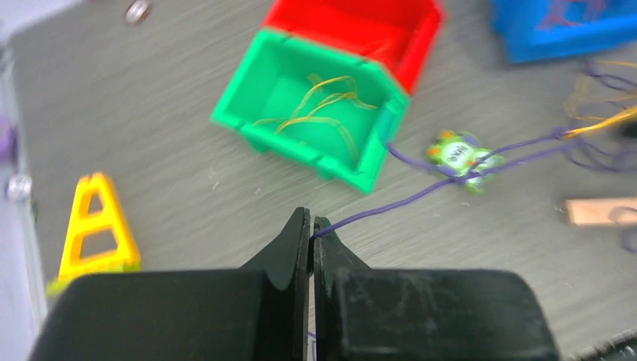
Width-wise, the green box located at (x=268, y=88) comes in at 12.3 centimeters.
The actual length of the green box located at (x=268, y=88) is close to 18.3 centimeters.
Measured in 3D, the distance from the blue bin located at (x=536, y=40) to the green box located at (x=268, y=88) is 30.4 centimeters.
